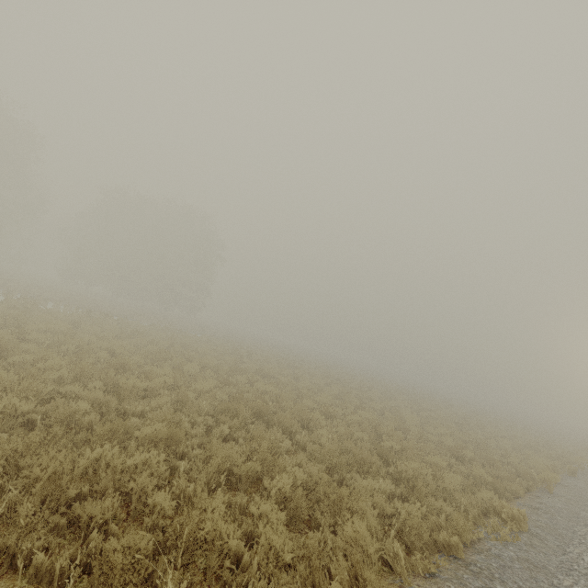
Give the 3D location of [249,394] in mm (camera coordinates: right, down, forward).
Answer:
(-1635, 3692, 10789)

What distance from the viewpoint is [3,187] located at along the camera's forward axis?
2975 centimetres

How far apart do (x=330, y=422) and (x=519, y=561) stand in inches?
252

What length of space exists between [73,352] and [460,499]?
1273cm

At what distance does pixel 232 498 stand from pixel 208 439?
203cm

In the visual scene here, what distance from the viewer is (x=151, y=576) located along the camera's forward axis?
10.6 feet

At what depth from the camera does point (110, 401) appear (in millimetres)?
6887

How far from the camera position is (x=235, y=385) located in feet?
41.4

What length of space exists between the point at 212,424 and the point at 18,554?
4.88 meters

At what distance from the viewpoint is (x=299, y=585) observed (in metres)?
3.32

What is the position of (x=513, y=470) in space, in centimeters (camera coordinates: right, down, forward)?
(822, 663, 1102)

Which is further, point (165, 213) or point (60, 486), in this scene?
point (165, 213)

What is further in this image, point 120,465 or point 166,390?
point 166,390

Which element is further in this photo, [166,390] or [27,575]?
[166,390]

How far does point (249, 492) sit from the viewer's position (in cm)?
543

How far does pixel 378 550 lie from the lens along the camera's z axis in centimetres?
421

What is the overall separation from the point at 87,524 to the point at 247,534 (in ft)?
6.53

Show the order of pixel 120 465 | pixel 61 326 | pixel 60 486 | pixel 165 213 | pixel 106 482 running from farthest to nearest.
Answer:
pixel 165 213 → pixel 61 326 → pixel 120 465 → pixel 106 482 → pixel 60 486

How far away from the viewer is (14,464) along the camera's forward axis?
3.96 metres

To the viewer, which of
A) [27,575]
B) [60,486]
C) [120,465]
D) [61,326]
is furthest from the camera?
[61,326]
